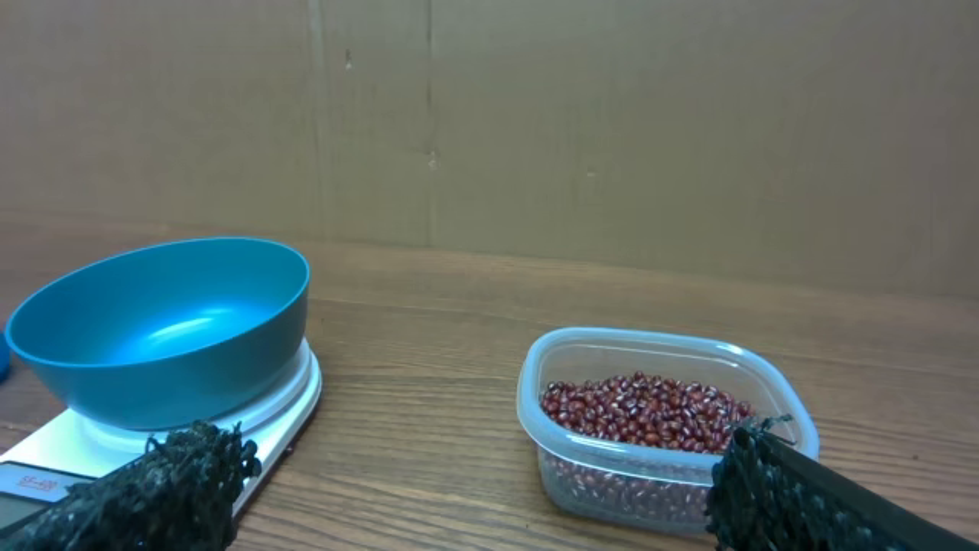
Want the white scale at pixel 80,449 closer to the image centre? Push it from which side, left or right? left
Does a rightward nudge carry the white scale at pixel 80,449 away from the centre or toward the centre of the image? toward the centre
